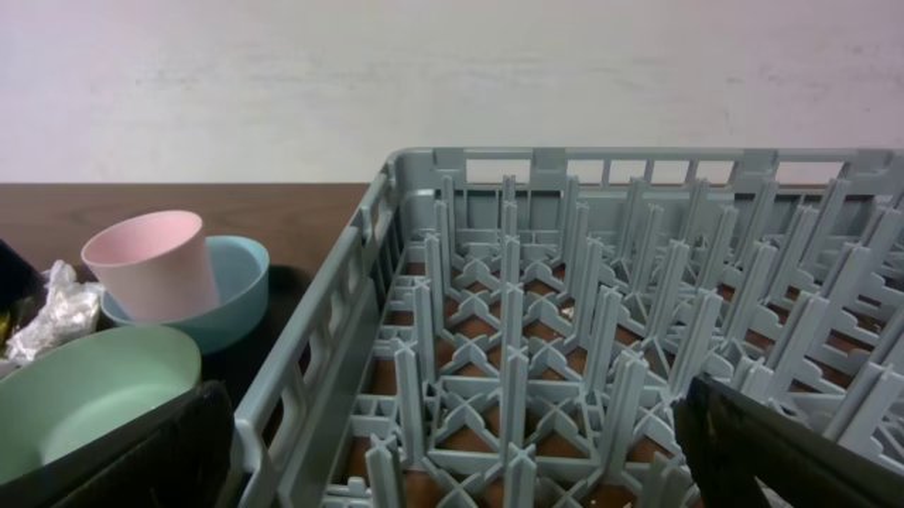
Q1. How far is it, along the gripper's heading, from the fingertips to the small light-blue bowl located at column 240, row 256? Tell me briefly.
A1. Estimated 28.6 cm.

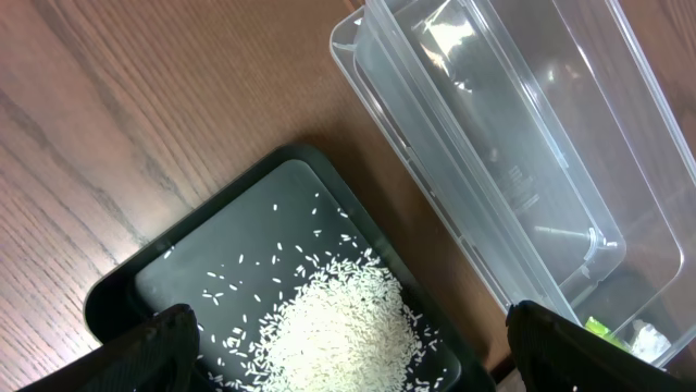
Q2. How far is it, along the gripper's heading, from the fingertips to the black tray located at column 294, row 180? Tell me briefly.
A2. Estimated 19.0 cm.

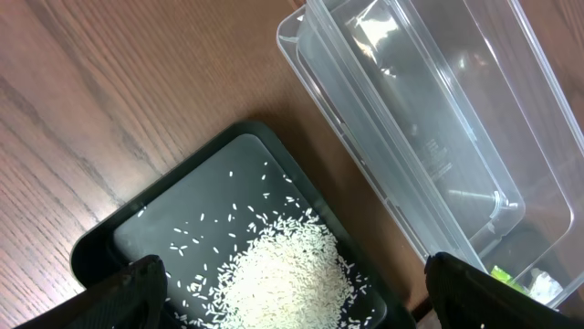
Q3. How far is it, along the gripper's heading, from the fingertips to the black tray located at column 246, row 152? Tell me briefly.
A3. Estimated 19.0 cm.

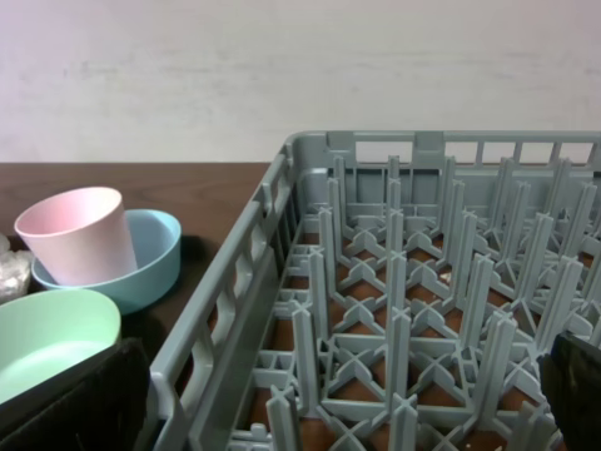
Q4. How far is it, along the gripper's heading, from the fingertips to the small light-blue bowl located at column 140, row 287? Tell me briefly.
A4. Estimated 21.1 cm.

